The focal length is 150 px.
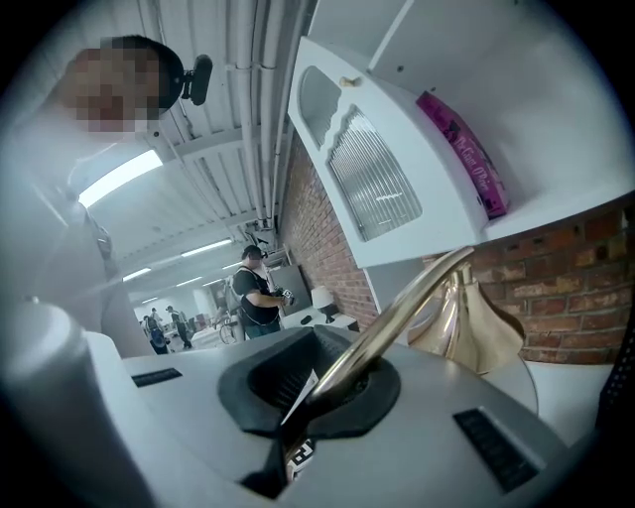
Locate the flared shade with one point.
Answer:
(466,322)

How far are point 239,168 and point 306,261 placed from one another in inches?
66.71

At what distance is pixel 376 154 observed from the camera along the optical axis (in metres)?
0.233

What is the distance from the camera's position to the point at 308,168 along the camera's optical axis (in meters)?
1.221

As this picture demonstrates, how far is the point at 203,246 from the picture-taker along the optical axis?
3.001 meters

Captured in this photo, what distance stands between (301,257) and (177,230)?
9.034 feet

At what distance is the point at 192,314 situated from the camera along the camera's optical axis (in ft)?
10.273

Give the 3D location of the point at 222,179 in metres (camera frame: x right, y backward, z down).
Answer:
(-1.360, -1.911, -1.088)

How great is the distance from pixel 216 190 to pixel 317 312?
2432 mm

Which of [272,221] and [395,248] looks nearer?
[395,248]

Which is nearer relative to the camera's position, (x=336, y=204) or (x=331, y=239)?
(x=336, y=204)

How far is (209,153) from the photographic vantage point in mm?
1243

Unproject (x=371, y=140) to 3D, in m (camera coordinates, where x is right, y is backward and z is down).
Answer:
(0.106, -0.227, -0.204)

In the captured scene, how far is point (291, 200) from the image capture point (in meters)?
2.015

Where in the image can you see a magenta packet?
(466,149)

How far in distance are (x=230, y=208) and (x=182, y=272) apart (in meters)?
2.255

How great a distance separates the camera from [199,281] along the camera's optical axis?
3317 millimetres

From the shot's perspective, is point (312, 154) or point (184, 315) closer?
point (312, 154)

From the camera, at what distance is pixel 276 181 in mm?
1853
